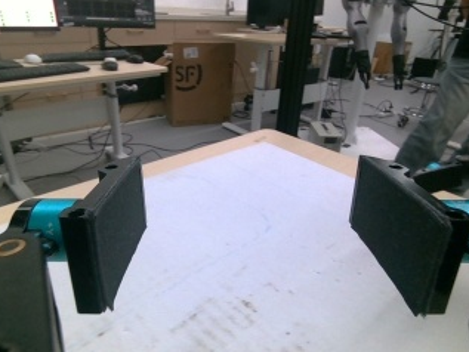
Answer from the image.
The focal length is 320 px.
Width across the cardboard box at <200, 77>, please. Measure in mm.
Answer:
About 544mm.
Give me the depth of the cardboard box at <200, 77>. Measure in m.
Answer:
I'd say 2.611m.
